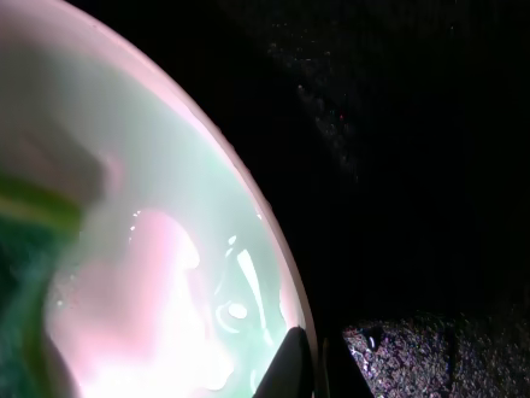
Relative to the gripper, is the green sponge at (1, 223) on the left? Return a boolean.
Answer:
true
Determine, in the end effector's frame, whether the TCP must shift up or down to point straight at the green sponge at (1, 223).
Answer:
It's up.
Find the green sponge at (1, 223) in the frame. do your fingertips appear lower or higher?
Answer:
In the frame, the fingertips appear lower than the green sponge at (1, 223).
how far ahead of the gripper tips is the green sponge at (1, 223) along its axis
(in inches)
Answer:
1.3 inches ahead.
